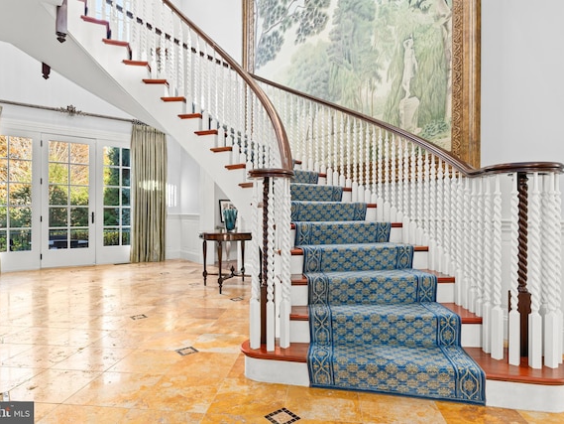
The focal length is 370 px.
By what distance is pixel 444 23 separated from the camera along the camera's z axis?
333 cm

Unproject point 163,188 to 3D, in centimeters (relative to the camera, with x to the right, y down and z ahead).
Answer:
(-232, -46, 715)

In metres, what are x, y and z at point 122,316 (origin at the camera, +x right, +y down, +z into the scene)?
(-1.50, 0.98, 3.44)

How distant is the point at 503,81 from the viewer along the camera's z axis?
9.71 ft

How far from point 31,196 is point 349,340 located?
595 centimetres

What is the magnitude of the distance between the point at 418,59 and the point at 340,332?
2736 millimetres

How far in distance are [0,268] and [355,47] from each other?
6.02 m

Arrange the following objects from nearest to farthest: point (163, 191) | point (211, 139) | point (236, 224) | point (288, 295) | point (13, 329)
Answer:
point (288, 295), point (13, 329), point (211, 139), point (236, 224), point (163, 191)

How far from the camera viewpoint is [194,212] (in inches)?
284

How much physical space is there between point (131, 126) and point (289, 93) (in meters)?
3.84

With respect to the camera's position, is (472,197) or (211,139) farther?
(211,139)

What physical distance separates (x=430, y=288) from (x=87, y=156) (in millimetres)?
6265

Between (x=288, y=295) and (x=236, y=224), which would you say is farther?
(x=236, y=224)

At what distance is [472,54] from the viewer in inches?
123

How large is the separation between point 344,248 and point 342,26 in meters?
3.06

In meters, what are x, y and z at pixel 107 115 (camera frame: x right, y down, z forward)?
(-3.16, -1.74, 6.66)

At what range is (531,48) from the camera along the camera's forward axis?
279cm

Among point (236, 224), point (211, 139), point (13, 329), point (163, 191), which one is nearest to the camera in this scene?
point (13, 329)

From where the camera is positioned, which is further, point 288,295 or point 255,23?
point 255,23

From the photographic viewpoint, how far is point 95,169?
6.67 meters

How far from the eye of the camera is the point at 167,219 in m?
7.34

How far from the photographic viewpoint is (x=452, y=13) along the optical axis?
326 cm

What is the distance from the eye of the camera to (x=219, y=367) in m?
2.33
